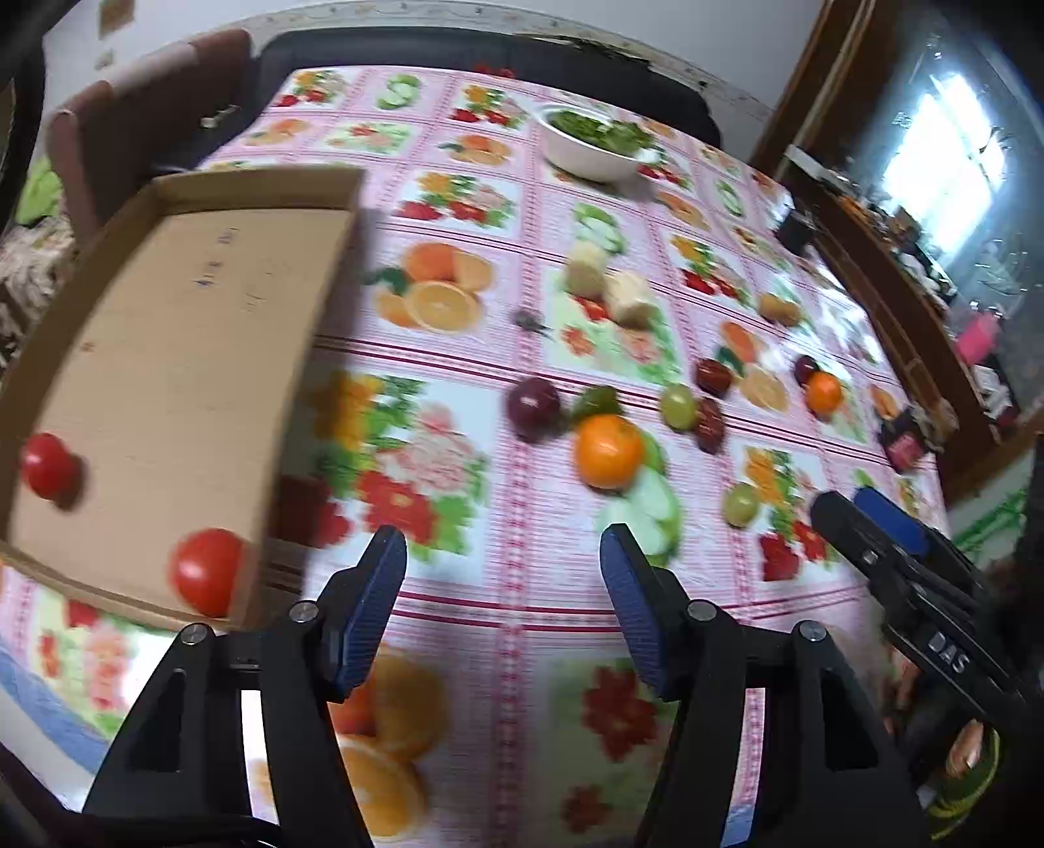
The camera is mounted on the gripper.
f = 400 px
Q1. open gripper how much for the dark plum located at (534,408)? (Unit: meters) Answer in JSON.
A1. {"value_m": 0.027}

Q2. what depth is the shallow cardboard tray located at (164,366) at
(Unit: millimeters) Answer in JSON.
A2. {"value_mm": 159}

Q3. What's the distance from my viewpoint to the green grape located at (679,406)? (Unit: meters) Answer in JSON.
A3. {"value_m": 0.207}

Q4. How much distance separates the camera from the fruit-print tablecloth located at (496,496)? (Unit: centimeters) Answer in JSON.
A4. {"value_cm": 17.5}

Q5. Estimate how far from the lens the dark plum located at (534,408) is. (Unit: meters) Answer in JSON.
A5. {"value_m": 0.180}

